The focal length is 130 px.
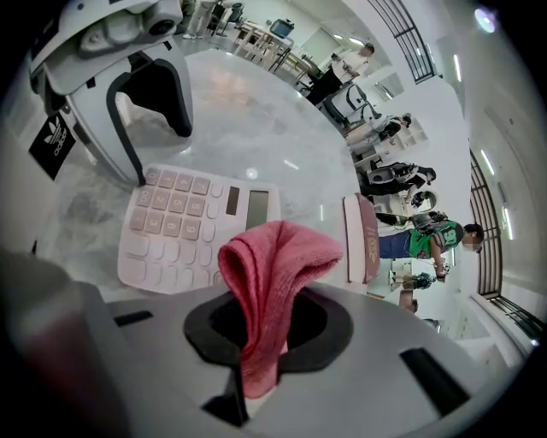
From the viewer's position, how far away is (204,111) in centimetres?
15.3

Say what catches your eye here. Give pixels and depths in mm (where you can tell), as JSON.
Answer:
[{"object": "folded red cloth", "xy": [272, 275]}, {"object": "book", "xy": [363, 236], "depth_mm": 258}]

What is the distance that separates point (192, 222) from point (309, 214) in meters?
0.188

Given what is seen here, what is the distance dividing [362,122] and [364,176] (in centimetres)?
145.5

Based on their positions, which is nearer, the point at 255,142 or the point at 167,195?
the point at 167,195

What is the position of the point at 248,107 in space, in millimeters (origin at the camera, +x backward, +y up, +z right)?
(-204, 205, -47)

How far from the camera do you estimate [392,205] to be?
205.1cm

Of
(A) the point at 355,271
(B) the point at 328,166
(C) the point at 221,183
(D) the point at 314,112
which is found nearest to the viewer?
(C) the point at 221,183

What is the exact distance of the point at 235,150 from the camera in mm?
171

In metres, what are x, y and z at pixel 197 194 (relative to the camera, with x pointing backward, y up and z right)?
(-0.113, 0.019, -0.072)

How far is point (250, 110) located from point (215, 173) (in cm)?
16.0

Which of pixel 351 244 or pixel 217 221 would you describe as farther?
pixel 351 244

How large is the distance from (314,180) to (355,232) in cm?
15.9

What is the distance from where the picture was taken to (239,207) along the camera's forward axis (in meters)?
0.127

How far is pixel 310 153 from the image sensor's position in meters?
0.281

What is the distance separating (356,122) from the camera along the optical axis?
2.743 m

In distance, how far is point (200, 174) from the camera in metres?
0.120

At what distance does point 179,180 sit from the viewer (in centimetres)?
10.8
